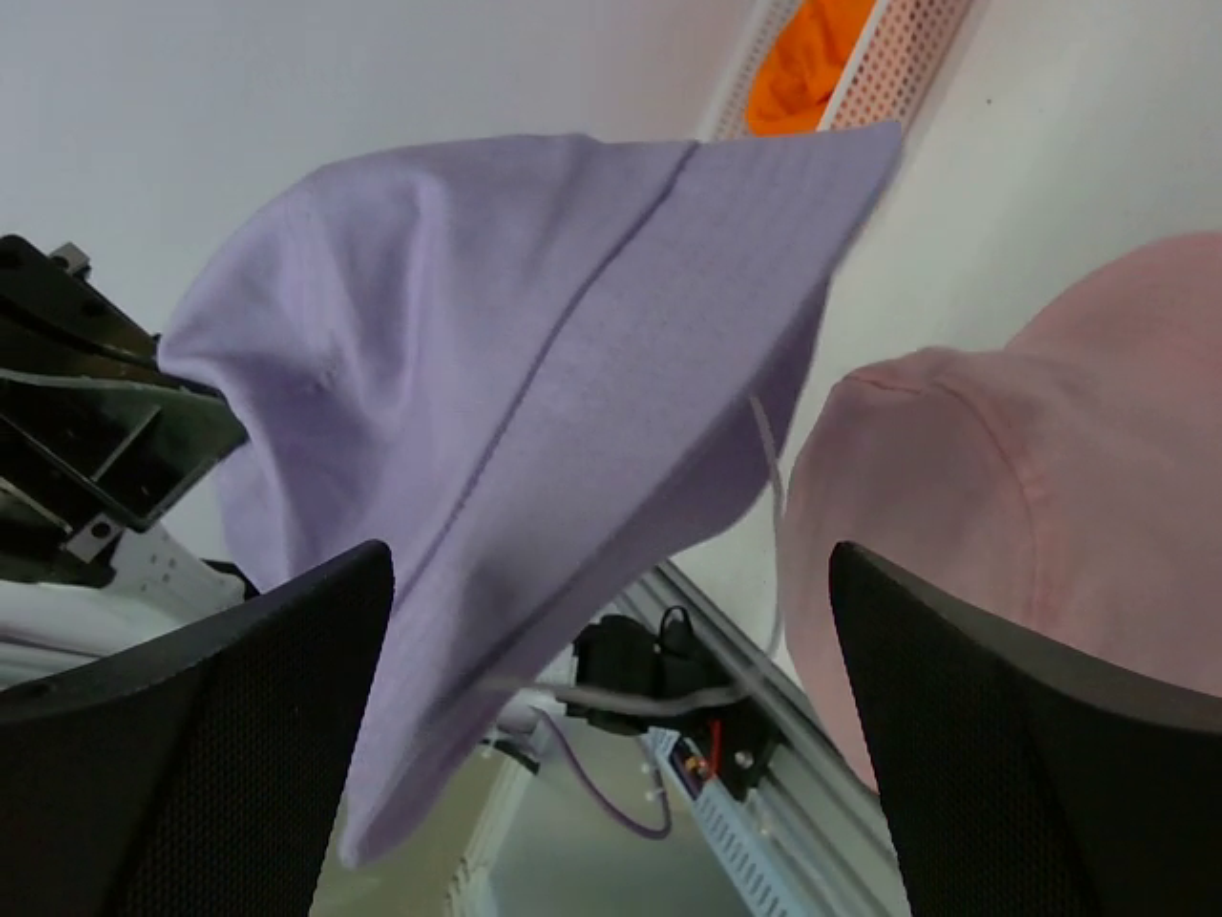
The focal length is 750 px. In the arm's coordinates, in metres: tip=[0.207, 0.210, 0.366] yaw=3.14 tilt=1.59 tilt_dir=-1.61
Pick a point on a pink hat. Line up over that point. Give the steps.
Pink hat: pixel (1037, 476)
Where the gripper would land: (613, 547)
Error right in the picture ≈ 0.034 m
Error up in the picture ≈ 0.042 m
Picture right, in the arm's axes = (cos(yaw), sin(yaw)) = (cos(3.14), sin(3.14)) = (-1.000, 0.002)
Picture up, in the arm's axes = (-sin(yaw), cos(yaw)) = (-0.002, -1.000)
Move = error right × picture right + error up × picture up = 0.034 × (-1.000, 0.002) + 0.042 × (-0.002, -1.000) = (-0.034, -0.042) m
New position = tip + move = (0.207, 0.210) + (-0.034, -0.042) = (0.173, 0.168) m
Length of the move = √((-0.034)² + (-0.042)²) = 0.054 m
Already lined up (within 0.02 m)? 0.054 ≥ 0.02, so no
